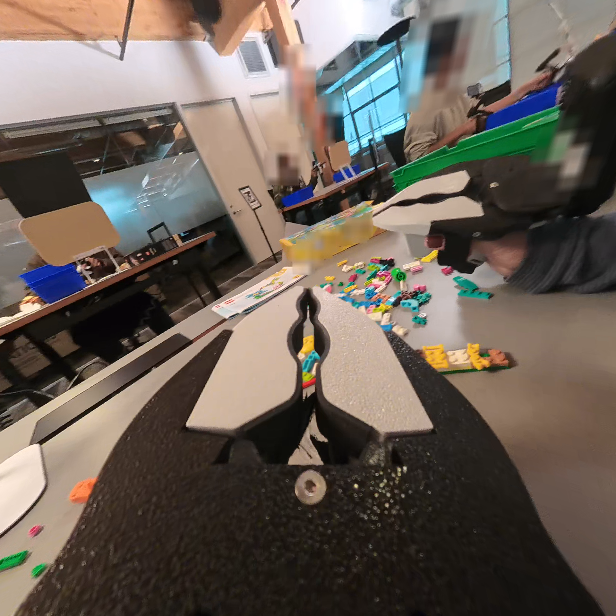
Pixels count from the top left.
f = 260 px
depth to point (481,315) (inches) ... 10.1
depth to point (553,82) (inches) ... 66.4
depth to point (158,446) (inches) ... 2.3
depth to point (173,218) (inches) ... 142.8
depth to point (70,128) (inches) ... 113.8
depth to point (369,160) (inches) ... 183.9
